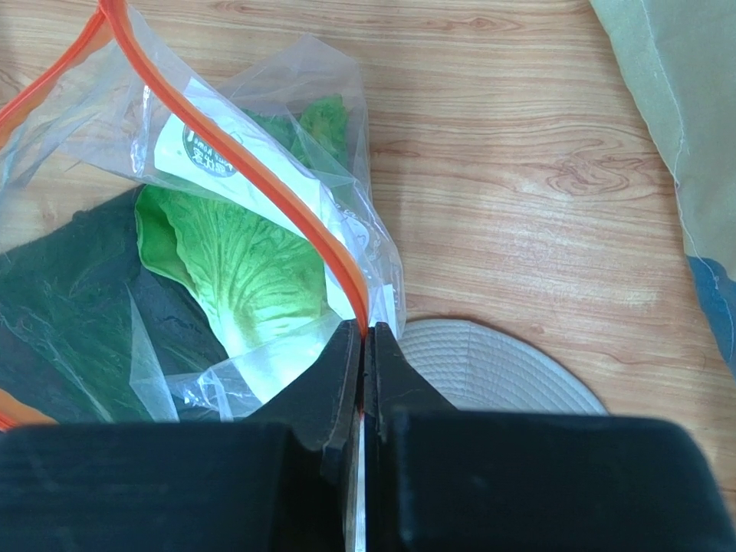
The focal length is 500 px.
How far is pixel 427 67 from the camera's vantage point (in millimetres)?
295

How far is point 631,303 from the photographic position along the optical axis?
0.314 meters

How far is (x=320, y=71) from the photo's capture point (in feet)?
0.994

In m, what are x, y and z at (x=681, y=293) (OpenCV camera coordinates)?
(0.194, 0.011, 0.307)

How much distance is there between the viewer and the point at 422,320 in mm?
340

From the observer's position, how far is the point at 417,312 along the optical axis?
0.343 metres

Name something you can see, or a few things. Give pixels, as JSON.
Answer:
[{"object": "green-white cabbage", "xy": [234, 265]}]

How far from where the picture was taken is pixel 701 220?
256mm

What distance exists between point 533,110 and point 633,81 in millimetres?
55

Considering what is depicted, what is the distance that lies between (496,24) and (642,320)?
0.203 m

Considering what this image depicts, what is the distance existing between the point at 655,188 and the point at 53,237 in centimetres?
40.2

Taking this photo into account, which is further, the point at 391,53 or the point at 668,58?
the point at 391,53

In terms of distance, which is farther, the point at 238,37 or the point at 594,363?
the point at 594,363

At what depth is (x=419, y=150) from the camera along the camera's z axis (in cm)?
31.0

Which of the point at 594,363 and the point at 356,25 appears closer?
the point at 356,25

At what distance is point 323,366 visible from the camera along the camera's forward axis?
0.346ft

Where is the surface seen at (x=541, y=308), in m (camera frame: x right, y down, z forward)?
(0.114, 0.021, 0.326)

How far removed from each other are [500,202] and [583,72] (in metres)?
0.085
